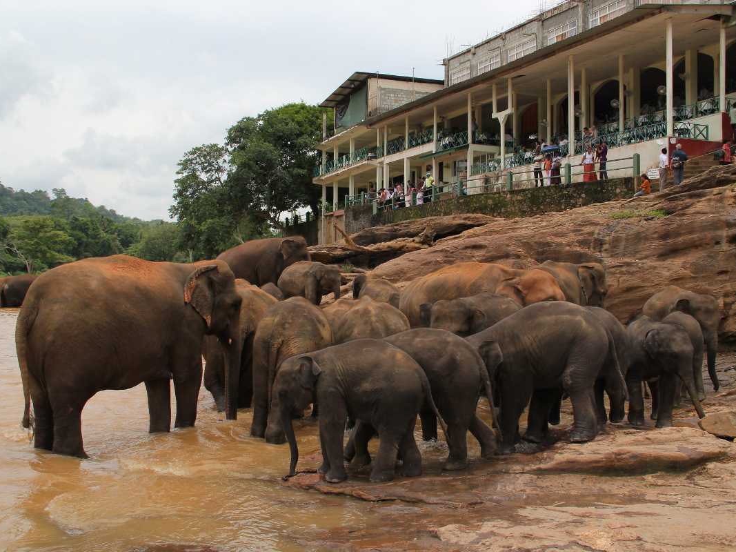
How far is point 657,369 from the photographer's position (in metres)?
8.56

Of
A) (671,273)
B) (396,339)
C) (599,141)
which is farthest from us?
(599,141)

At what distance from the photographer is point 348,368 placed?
685cm

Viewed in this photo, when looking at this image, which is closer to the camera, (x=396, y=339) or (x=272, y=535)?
(x=272, y=535)

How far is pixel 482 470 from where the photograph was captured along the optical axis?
22.4ft

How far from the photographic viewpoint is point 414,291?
491 inches

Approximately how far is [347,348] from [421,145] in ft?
110

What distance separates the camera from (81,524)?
5.91 metres

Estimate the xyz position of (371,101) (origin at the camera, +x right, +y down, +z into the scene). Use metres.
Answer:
(0.21, -10.55, 48.19)

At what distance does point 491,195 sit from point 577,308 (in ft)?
59.7

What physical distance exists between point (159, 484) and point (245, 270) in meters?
10.3

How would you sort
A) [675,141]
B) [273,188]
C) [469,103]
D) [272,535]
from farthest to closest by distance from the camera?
[273,188] → [469,103] → [675,141] → [272,535]

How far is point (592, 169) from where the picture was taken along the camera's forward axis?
24084mm

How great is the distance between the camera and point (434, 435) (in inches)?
327

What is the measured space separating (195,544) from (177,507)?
105 cm

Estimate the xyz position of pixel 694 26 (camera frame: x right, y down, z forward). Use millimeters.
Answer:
(10210, -7787, 24844)

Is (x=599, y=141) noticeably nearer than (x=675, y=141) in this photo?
No

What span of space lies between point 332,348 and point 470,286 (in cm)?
486

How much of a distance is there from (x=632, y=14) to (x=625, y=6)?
439 inches

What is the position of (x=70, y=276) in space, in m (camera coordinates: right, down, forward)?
(-2.96, 0.00, 7.99)

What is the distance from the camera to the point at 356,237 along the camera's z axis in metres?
28.3

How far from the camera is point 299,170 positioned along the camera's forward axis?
51.5 m

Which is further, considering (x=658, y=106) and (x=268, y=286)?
(x=658, y=106)
